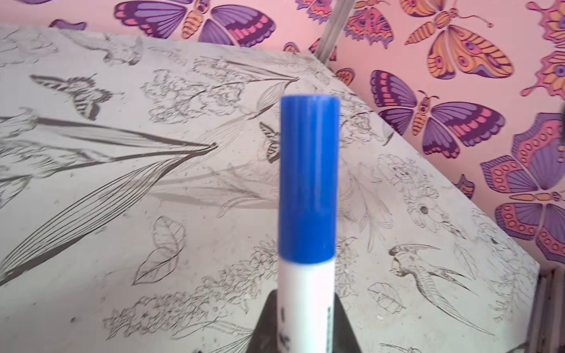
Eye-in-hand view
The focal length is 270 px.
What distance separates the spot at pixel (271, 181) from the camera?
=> 38.1 cm
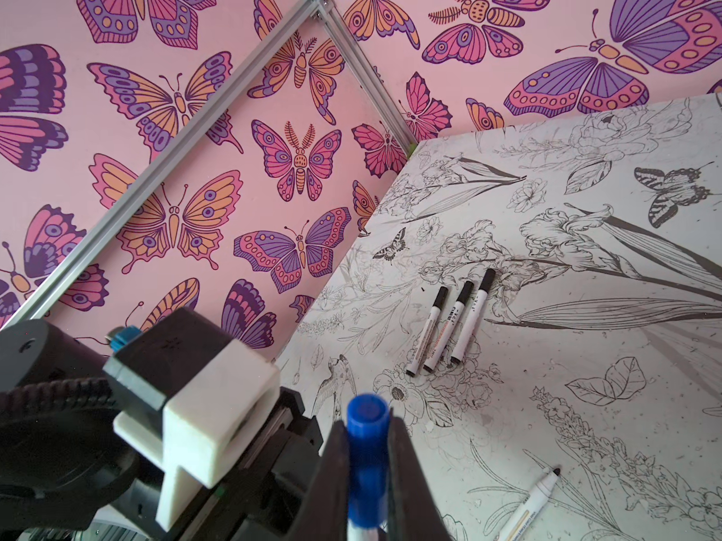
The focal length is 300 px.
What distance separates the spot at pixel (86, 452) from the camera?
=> 15.0 cm
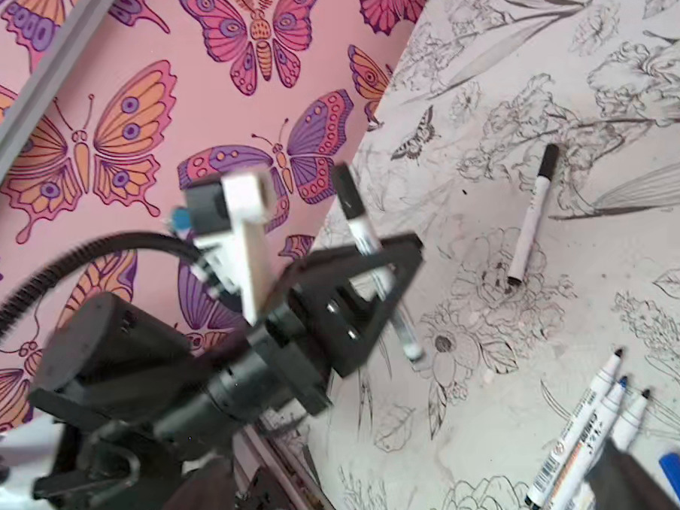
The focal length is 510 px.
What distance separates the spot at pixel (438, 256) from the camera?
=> 55.6 cm
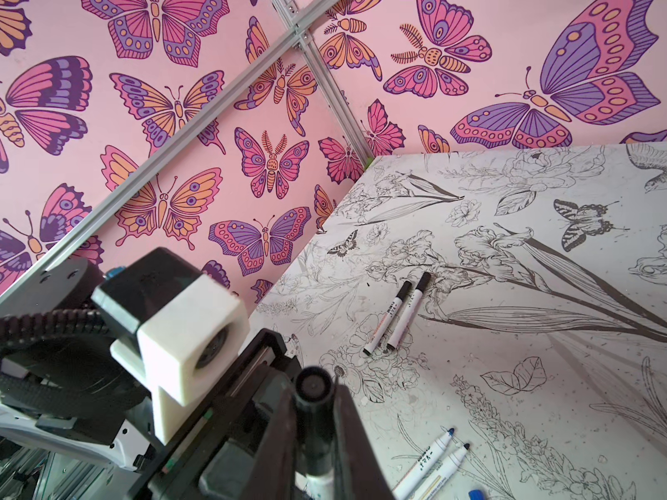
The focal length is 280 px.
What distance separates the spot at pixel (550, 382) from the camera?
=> 33.0 cm
